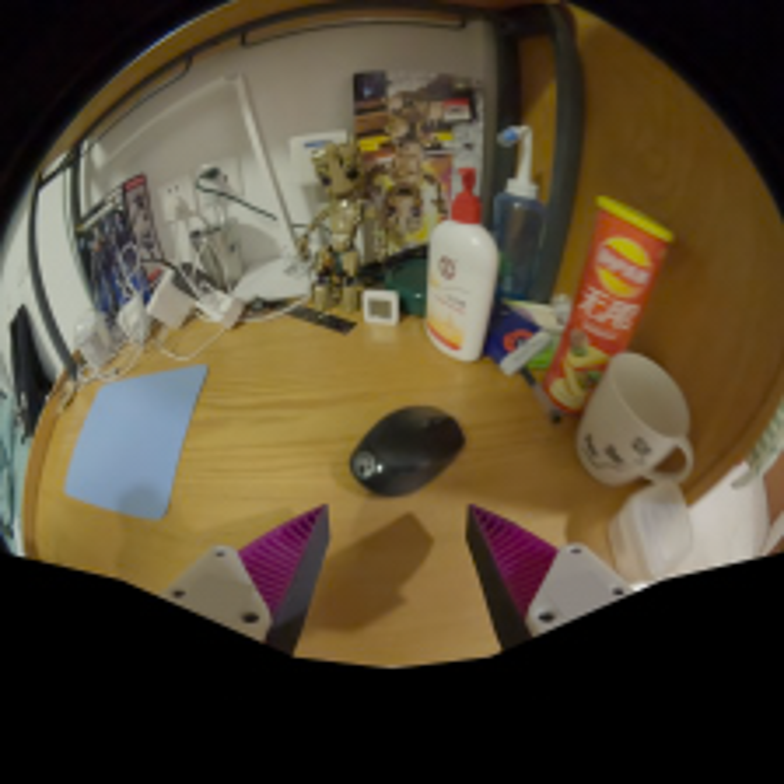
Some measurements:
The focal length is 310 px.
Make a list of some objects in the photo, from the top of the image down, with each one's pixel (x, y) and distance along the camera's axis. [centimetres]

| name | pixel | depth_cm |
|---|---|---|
| gold robot figurine | [341, 166] | 31.1 |
| blue spray bottle | [519, 215] | 30.9 |
| orange chip canister | [628, 253] | 15.1 |
| white pump bottle | [463, 257] | 24.6 |
| white power adapter | [169, 302] | 37.9 |
| white power adapter | [218, 306] | 38.0 |
| small white digital clock | [379, 306] | 37.0 |
| white mug | [645, 376] | 20.8 |
| black pen | [551, 411] | 28.0 |
| black computer mouse | [407, 449] | 22.5 |

